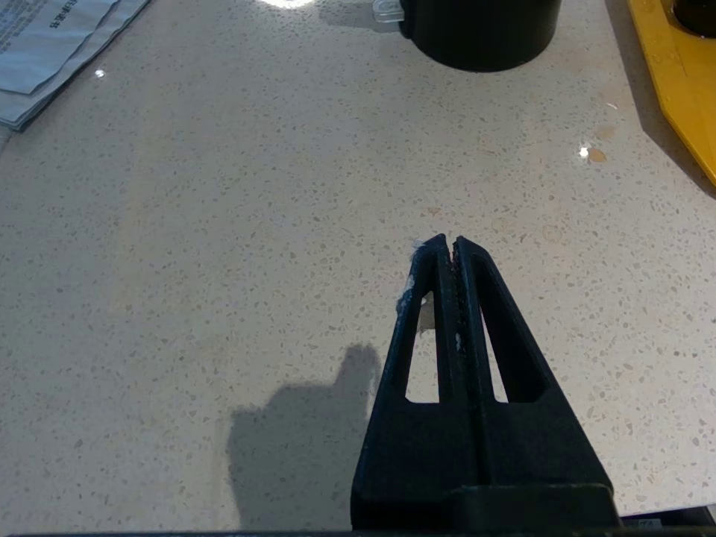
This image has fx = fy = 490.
The surface at 598,154 lies at a distance from the surface at 338,33 of about 9.9 inches.
Measured from the camera, the surface at 628,335 is 11.6 inches away.
Between the surface at 444,206 and the surface at 338,33, the greater distance from the camera belongs to the surface at 338,33.
The range from the camera to the surface at 101,451 is 11.9 inches.
Between the surface at 598,154 and the surface at 693,277, the object deeper in the scene is the surface at 598,154.
